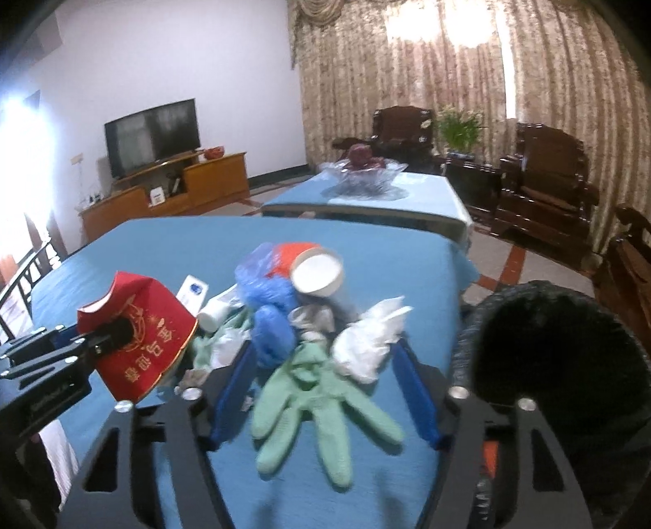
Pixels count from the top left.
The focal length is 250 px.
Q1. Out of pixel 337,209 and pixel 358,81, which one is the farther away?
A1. Pixel 358,81

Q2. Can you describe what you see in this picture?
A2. In a living room with patterned curtains, a TV and dark wooden chairs, a blue-covered table holds a pile of assorted items including a green glove, a red packet and crumpled plastic, with a black-lined bin beside it and black robot grippers in the foreground.

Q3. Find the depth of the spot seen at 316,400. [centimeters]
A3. 17.4 cm

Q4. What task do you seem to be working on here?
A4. Clearing trash off the table

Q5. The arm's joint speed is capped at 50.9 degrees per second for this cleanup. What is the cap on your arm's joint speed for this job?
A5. The joint speed is capped at 50.9 degrees per second.

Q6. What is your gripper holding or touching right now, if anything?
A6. The open gripper at the bottom of the view doesn't appear to be holding anything.

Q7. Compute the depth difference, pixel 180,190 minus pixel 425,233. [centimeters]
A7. 214.9 cm

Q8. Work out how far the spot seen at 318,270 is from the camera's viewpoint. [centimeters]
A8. 24.1 cm

